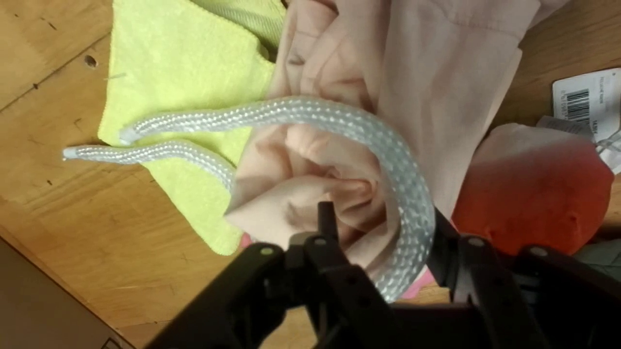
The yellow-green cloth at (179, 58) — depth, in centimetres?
It's 22.7 cm away.
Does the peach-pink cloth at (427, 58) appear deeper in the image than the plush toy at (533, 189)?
no
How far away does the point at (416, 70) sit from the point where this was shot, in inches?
Around 5.9 in.
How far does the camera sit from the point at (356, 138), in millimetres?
151 mm, roughly.
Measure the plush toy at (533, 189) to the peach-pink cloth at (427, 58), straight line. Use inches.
The distance is about 3.4 in.
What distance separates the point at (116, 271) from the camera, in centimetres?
Around 44.0 cm.
